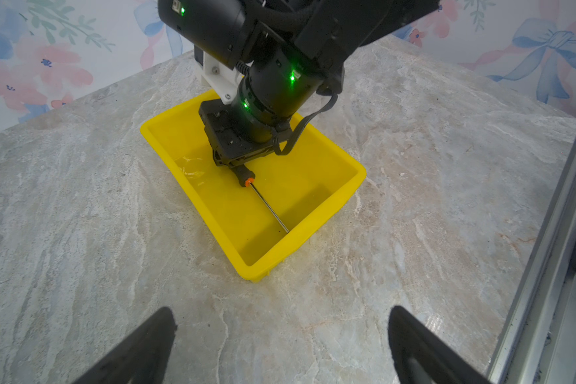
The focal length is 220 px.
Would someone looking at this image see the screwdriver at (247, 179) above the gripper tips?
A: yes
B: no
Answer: A: yes
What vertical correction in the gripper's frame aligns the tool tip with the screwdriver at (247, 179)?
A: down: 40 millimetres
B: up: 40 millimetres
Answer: A: down: 40 millimetres
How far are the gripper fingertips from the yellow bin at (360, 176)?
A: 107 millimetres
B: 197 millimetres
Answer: B: 197 millimetres
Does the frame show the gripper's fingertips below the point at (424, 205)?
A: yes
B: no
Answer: A: yes
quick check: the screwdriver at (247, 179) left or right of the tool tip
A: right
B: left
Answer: B: left
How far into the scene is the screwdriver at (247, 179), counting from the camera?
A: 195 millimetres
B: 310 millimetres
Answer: B: 310 millimetres
